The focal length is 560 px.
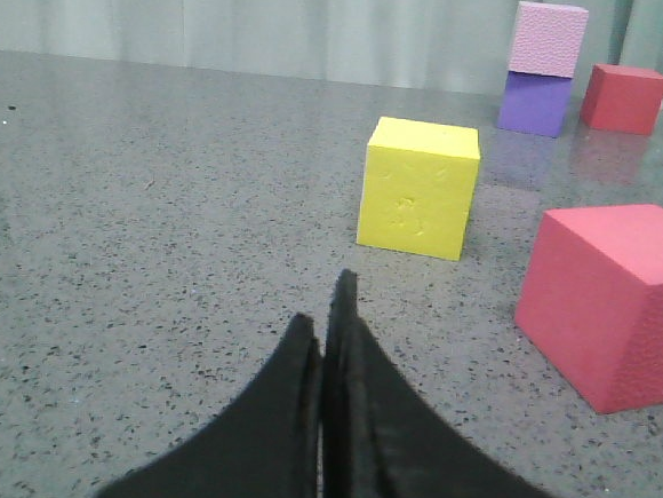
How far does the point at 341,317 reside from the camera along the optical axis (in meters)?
0.118

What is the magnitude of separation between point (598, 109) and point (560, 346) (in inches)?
17.55

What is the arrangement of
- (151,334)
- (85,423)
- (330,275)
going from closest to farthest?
(85,423), (151,334), (330,275)

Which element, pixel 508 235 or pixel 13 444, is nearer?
pixel 13 444

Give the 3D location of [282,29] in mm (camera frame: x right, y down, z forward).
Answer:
(-62, -278, 704)

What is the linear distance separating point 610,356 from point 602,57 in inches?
23.99

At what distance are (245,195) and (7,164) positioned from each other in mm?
172

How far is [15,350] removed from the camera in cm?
22.7

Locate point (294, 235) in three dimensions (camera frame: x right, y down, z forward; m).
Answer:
(-0.022, -0.008, 0.333)

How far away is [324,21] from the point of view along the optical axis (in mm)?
697

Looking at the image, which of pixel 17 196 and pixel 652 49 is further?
pixel 652 49

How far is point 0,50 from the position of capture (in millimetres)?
725

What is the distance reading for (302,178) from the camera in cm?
41.8

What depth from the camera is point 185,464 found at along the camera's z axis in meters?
0.065

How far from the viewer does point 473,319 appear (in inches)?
10.63

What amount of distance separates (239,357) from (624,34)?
2.234 feet

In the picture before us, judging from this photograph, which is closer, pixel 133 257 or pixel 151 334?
pixel 151 334

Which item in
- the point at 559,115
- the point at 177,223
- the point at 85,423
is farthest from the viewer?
the point at 559,115

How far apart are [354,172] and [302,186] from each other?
0.178ft

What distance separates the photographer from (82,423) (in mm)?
198

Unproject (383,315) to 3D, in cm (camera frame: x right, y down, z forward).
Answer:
(2.5, 3.2, 26.8)

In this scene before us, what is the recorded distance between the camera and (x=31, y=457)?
184mm

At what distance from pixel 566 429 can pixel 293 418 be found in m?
0.169
